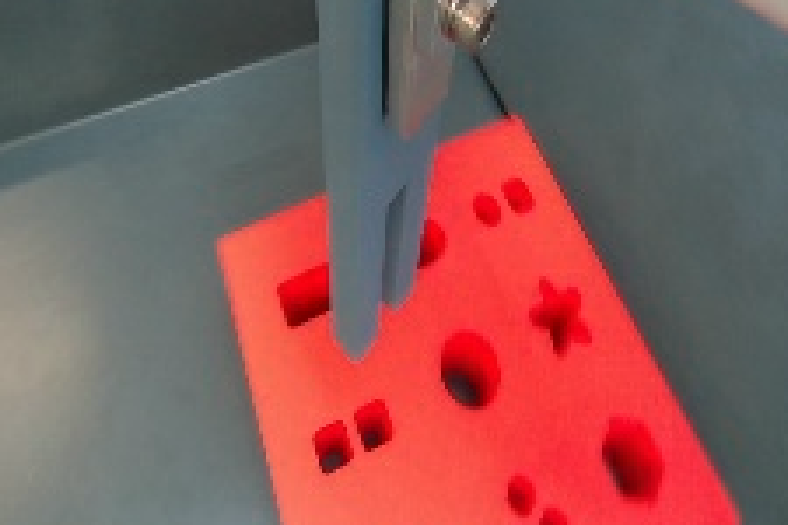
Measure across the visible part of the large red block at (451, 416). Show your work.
True size ≈ 22.7 cm
Edge pixels: (273, 491), (638, 338)
Apparent size = √((638 − 273)² + (491 − 338)²) = 396 px
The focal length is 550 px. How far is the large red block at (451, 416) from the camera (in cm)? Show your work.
Depth = focal length × true size / apparent size = 550 × 22.7 / 396 = 31.5 cm
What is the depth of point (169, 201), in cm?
41.7
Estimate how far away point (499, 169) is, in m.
0.385
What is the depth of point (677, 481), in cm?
29.8
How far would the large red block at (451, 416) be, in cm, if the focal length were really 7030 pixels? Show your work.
Depth = focal length × true size / apparent size = 7030 × 22.7 / 396 = 403.0 cm
